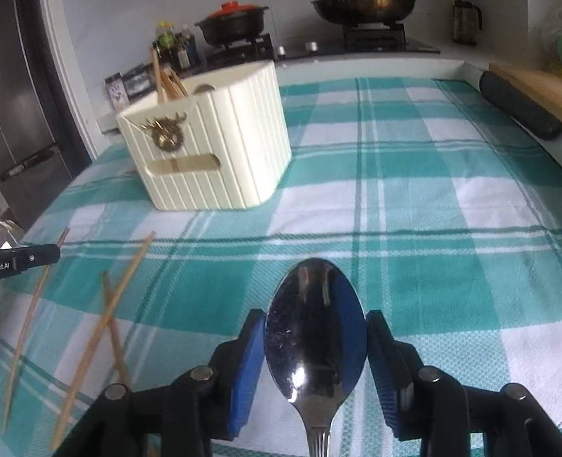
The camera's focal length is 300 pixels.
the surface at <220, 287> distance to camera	9.2 in
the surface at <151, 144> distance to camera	10.9 in
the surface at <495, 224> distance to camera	8.4 in
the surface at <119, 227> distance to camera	13.5 in
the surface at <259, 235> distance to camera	10.6 in
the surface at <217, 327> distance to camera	8.0 in
